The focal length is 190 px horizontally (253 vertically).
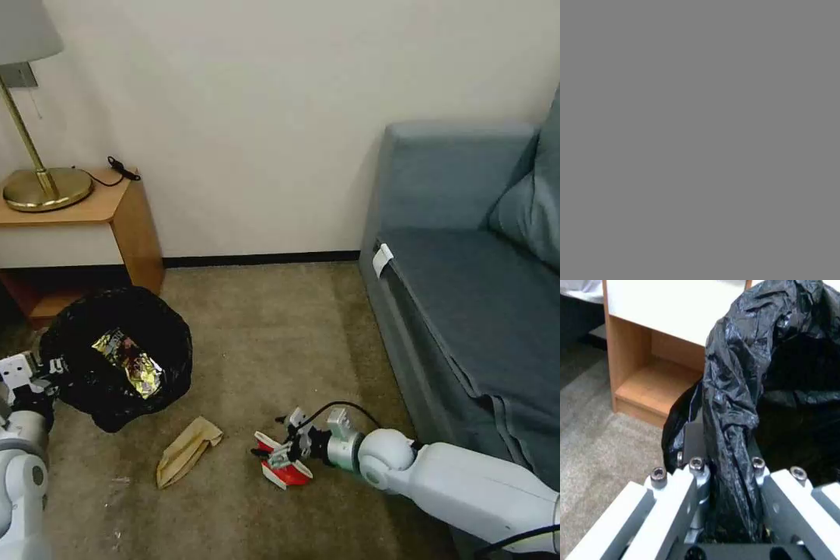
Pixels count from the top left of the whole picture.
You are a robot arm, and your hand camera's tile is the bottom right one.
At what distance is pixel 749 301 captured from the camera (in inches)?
4.95

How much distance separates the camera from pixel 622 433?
0.645 metres

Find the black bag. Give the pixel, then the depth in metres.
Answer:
[732, 408], 0.101 metres

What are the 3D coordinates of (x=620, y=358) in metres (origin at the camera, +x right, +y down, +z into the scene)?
(-0.274, -0.160, 0.650)

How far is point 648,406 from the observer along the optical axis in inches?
25.93

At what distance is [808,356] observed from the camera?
0.496 feet

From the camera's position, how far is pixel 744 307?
124mm

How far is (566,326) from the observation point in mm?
557

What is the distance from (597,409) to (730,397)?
2.348ft

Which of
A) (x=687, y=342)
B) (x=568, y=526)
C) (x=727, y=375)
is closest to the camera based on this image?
(x=727, y=375)

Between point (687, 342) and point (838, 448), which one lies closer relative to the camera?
point (838, 448)

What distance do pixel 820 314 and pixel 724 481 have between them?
12.1 centimetres

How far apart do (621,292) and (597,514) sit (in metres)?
0.440

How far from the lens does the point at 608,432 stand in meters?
0.639

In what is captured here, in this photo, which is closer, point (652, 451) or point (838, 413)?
point (838, 413)

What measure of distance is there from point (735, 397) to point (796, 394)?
0.100 metres

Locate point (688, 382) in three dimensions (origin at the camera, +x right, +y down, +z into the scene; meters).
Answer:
(-0.050, -0.118, 0.794)

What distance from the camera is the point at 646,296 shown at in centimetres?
49.5
